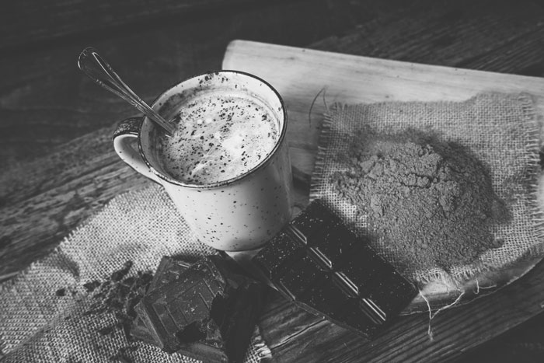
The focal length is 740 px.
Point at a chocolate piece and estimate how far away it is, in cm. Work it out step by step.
Position in the image: (334, 272)
Edges: (275, 238), (399, 311)
Apparent size = sqrt((399 - 275)^2 + (311 - 238)^2) = 144 px
Real size ≈ 8.5 cm
Distance = focal length * real size / apparent size = 740 * 8.5 / 144 = 43.7 cm
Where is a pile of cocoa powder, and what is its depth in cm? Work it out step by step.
Position in the image: (421, 197)
Edges: (346, 152), (499, 246)
Apparent size = sqrt((499 - 346)^2 + (246 - 152)^2) = 180 px
Real size ≈ 10.9 cm
Distance = focal length * real size / apparent size = 740 * 10.9 / 180 = 44.8 cm
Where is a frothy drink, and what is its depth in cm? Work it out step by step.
Position in the image: (218, 138)
Edges: (161, 162), (273, 115)
Apparent size = sqrt((273 - 161)^2 + (162 - 115)^2) = 121 px
Real size ≈ 7.1 cm
Distance = focal length * real size / apparent size = 740 * 7.1 / 121 = 43.4 cm
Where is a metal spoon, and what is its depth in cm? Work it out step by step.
Position in the image: (117, 85)
Edges: (79, 54), (173, 132)
Apparent size = sqrt((173 - 79)^2 + (132 - 54)^2) = 122 px
Real size ≈ 6.9 cm
Distance = focal length * real size / apparent size = 740 * 6.9 / 122 = 41.9 cm
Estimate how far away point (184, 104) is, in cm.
44.8
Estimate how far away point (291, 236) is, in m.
0.445
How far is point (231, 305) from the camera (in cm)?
42.2
